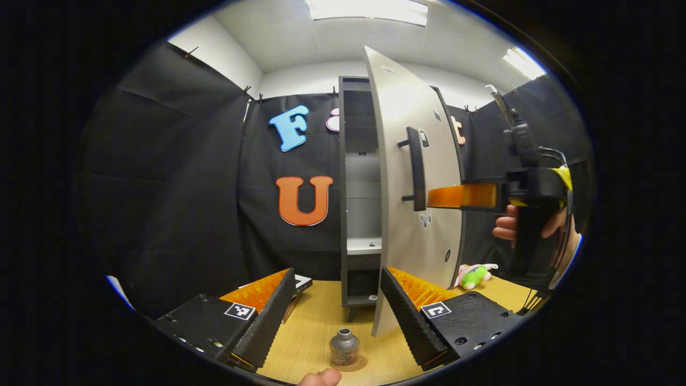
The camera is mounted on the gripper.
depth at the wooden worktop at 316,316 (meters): 0.46
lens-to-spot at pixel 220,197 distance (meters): 0.71
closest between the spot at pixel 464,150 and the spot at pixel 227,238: spot at pixel 227,238
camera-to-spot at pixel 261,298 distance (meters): 0.08
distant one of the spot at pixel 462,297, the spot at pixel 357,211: spot at pixel 357,211
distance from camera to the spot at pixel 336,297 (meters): 0.61
